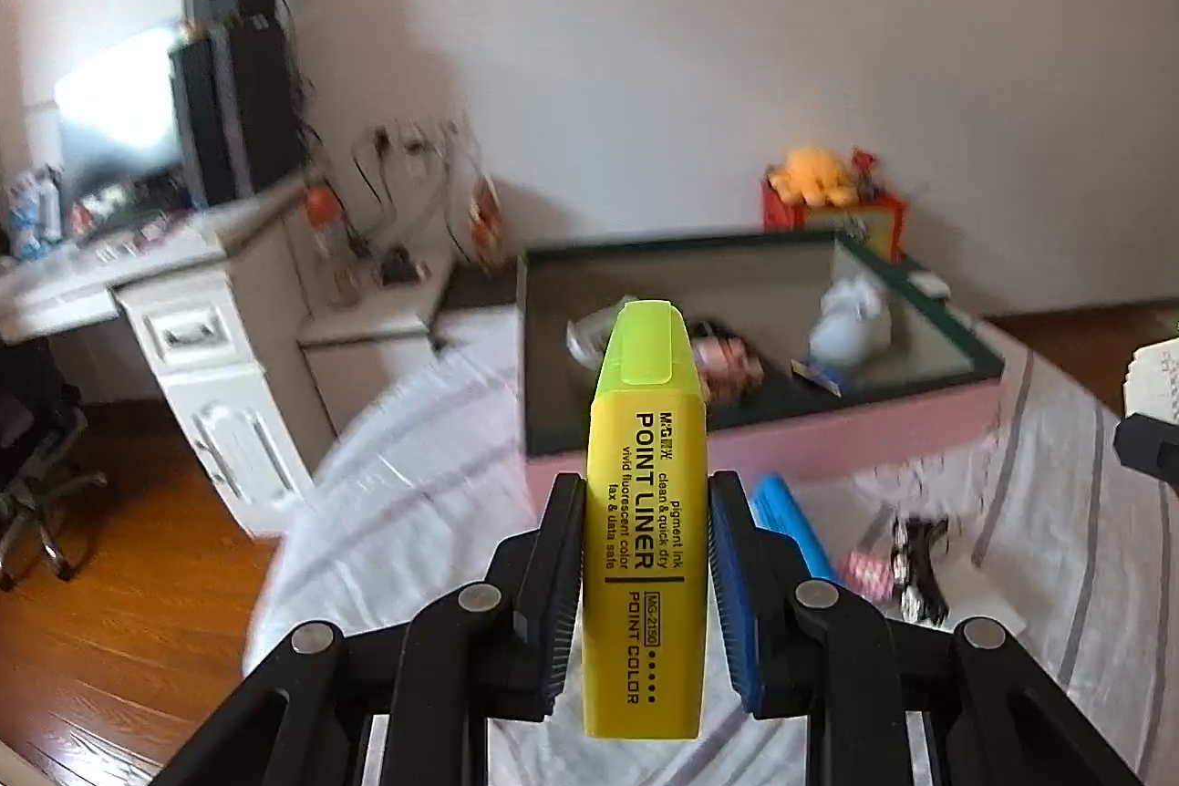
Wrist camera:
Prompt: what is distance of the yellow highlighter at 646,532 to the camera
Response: 10.3 centimeters or so.

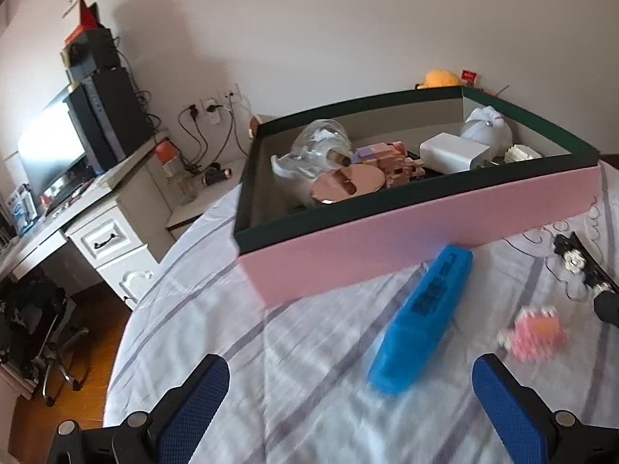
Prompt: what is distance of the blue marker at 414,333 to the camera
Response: 13.4 centimeters or so.

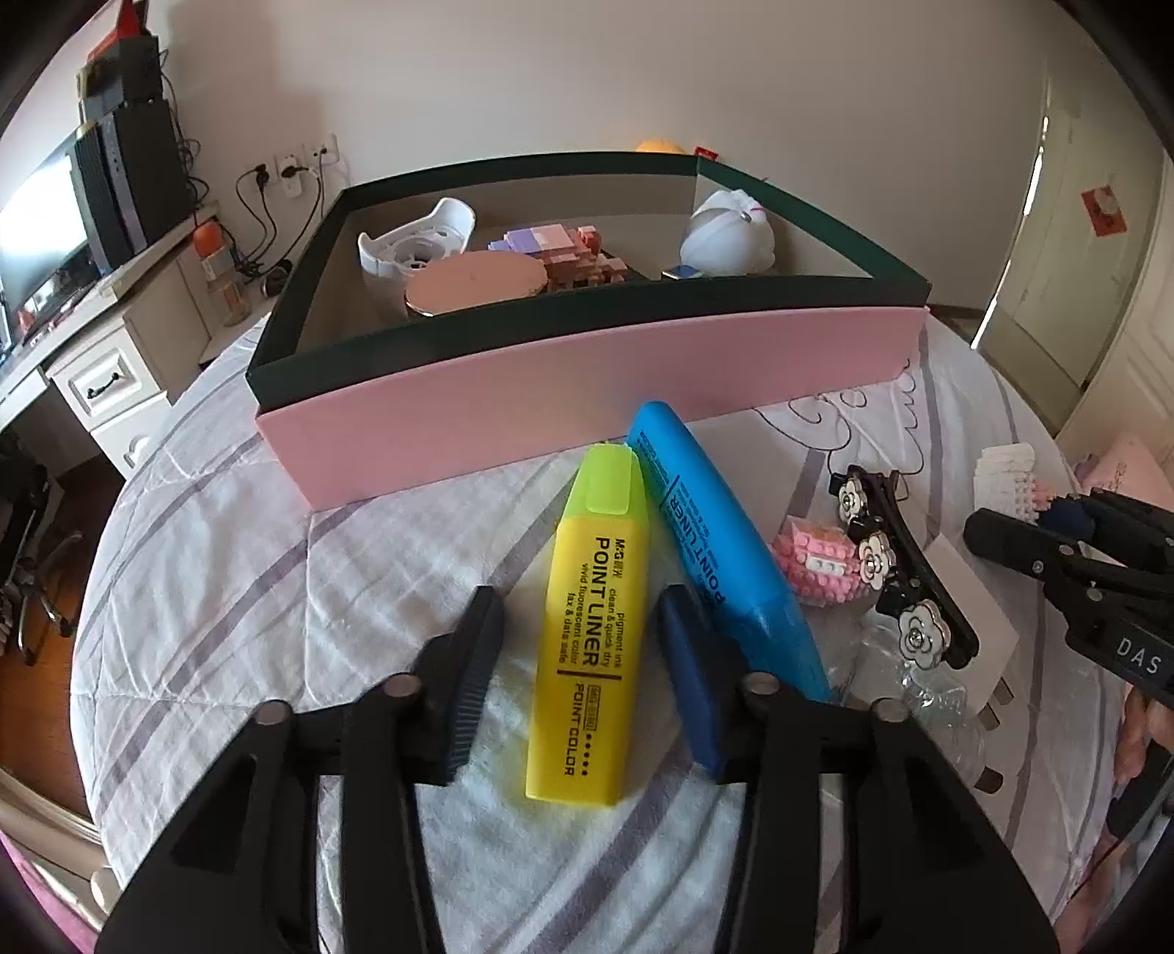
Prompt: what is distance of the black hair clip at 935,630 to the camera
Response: 6.8 centimeters or so.

